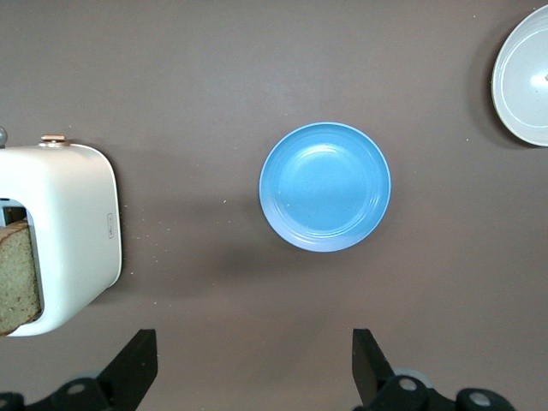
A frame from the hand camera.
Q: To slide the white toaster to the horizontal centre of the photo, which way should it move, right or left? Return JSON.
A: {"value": "right"}
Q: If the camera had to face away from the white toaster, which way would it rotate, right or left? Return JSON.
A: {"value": "right"}
